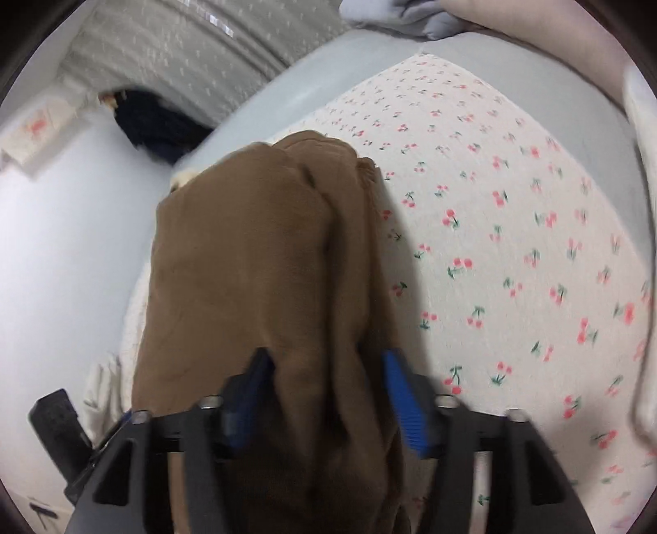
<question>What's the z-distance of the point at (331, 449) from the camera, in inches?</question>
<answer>About 4 inches.</answer>
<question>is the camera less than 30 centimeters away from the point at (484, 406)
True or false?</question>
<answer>true</answer>
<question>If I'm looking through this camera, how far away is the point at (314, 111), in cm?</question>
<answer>It's about 41 centimeters away.</answer>
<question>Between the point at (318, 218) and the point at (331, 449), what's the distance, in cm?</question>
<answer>~11 centimeters</answer>
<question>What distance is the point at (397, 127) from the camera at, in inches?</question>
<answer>10 inches or so.</answer>
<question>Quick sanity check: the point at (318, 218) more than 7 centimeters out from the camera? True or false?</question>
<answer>true</answer>
